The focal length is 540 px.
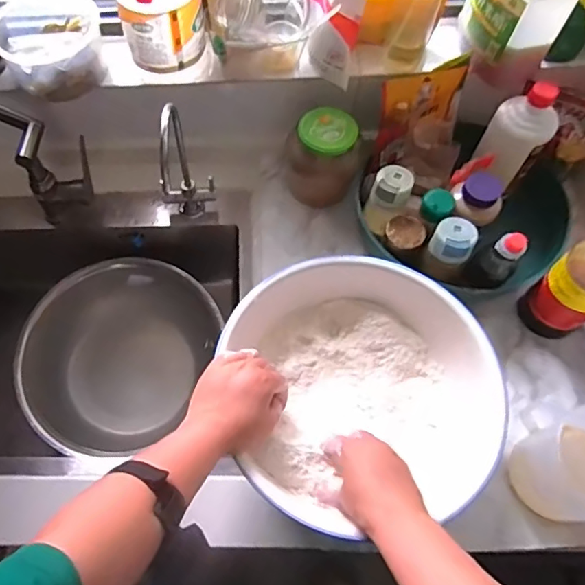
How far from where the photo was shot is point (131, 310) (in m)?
0.889

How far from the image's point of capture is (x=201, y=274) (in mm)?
954

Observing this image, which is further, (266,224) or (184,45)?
(266,224)

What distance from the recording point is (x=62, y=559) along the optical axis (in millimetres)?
353

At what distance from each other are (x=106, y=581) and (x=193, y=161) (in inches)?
25.88

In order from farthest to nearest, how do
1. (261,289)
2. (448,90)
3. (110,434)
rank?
1. (110,434)
2. (448,90)
3. (261,289)

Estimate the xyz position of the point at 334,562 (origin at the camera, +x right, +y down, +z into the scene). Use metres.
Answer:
(0.084, 0.639, 1.342)

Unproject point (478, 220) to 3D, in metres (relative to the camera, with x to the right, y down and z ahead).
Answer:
(0.236, -0.099, 0.753)

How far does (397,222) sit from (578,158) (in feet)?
0.977

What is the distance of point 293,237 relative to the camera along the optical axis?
0.845 m

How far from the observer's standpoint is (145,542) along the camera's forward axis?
0.422 meters

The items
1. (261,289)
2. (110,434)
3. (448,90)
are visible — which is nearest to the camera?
(261,289)

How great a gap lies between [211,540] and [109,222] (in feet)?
1.660

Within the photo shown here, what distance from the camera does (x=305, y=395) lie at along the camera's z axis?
71.3 cm

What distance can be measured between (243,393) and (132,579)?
0.704ft

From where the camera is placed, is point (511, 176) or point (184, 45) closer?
point (184, 45)

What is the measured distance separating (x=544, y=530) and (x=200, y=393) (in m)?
0.430

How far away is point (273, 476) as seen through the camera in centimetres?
63.0

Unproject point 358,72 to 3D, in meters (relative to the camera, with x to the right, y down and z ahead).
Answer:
(0.086, -0.319, 0.779)

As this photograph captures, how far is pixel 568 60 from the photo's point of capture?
815 millimetres

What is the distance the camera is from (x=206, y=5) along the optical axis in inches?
28.33

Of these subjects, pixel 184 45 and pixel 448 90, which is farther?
pixel 448 90

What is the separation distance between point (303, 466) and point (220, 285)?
0.422 metres
